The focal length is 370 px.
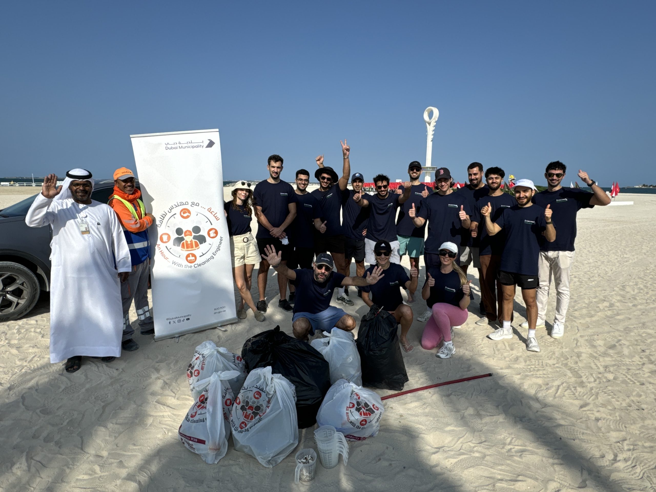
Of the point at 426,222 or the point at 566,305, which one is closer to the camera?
the point at 566,305

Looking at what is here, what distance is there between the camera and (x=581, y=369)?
3908 mm

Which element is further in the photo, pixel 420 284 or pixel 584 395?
pixel 420 284

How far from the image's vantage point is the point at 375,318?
350cm

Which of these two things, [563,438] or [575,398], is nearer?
[563,438]

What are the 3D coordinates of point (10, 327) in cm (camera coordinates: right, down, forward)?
(-392, 101, 458)

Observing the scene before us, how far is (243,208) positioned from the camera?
4.96 meters

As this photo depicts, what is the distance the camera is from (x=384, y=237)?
5.59 metres

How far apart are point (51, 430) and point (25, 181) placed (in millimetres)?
97480

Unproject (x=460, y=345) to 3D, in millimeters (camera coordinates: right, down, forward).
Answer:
(1589, 1201, 4453)

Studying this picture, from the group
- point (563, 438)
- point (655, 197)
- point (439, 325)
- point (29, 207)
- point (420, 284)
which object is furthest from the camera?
point (655, 197)

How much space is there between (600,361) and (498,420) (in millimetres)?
1887

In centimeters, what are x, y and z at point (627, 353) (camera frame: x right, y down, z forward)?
(344, 124, 426)

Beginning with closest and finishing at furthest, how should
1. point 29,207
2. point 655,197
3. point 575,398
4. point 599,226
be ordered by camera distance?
point 575,398 → point 29,207 → point 599,226 → point 655,197

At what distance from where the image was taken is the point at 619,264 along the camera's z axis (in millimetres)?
8648

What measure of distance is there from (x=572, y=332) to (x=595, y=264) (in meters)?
5.11

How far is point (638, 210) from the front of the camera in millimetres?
24484

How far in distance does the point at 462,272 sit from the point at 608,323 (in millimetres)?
2559

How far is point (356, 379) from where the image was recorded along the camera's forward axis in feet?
10.7

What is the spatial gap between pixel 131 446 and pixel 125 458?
0.38 feet

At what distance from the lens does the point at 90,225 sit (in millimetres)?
3605

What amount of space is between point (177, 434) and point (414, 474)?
5.90ft

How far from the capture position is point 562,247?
4340mm
